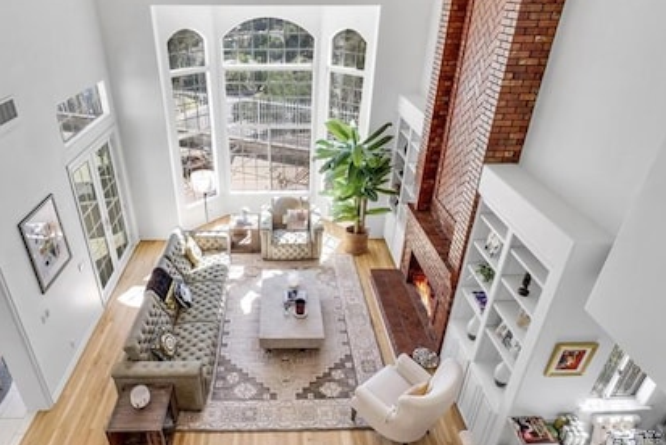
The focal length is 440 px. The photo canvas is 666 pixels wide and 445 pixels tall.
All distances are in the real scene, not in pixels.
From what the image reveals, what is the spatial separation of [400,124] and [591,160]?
4.12 m

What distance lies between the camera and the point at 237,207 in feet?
29.4

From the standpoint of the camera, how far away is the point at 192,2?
6.16 m

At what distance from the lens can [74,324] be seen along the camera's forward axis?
17.9ft

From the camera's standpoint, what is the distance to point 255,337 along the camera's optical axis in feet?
19.9

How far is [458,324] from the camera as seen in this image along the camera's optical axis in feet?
17.7

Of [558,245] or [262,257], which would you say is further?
[262,257]

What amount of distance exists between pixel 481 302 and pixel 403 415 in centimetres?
147

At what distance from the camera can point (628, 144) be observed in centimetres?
332

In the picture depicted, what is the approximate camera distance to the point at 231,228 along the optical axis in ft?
25.4

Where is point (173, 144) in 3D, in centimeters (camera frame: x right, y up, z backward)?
(-283, 138, -744)

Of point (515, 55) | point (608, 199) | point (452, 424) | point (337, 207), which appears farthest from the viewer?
point (337, 207)

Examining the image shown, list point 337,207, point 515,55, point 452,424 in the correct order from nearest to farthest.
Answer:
point 515,55 < point 452,424 < point 337,207

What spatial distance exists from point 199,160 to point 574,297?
654cm

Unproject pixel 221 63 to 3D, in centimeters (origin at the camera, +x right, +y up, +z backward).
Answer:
(-198, 279, -749)

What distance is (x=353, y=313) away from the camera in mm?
6642

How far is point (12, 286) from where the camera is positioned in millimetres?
4117

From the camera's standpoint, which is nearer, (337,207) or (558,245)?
(558,245)

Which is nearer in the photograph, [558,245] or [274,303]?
[558,245]

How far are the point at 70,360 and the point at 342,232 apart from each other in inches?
200

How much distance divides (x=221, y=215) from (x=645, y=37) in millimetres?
7317

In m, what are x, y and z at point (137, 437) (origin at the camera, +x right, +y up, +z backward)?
(-2.08, -2.27, -4.55)

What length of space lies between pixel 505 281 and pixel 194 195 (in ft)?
19.6
